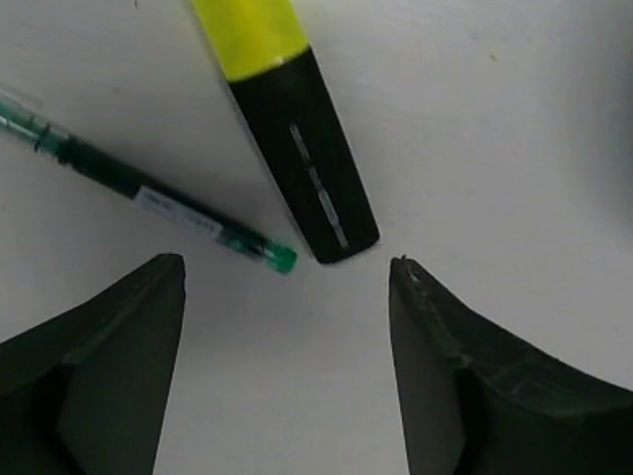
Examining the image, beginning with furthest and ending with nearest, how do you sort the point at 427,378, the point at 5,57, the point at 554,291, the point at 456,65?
the point at 554,291, the point at 456,65, the point at 5,57, the point at 427,378

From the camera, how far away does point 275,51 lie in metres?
0.18

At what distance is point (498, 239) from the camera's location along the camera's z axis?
0.24 metres

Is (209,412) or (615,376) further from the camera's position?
(615,376)

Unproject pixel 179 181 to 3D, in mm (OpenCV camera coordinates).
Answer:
(-46, -19, 214)

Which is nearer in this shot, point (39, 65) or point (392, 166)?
point (39, 65)

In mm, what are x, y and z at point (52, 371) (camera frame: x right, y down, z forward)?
(-33, 17, 81)

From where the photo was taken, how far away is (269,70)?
7.31 inches

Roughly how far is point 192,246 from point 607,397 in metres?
0.17

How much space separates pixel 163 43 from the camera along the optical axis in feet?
0.64

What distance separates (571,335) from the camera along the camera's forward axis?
26.5cm

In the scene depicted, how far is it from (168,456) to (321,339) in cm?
7.9

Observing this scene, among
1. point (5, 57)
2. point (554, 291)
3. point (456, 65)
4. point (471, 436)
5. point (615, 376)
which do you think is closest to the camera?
point (471, 436)

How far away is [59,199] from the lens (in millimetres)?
210

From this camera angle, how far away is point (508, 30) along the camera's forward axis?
0.21 meters

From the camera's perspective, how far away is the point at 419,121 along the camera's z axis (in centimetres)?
21.7

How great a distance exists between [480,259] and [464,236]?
1.2 cm

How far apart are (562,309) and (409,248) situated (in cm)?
7.2

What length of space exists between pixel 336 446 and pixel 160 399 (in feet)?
0.52

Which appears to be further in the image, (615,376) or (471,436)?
(615,376)

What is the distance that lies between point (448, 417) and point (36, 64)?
0.549ft

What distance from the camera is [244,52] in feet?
0.60

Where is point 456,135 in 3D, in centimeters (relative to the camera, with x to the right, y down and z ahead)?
(4.9, -3.6, 22.1)
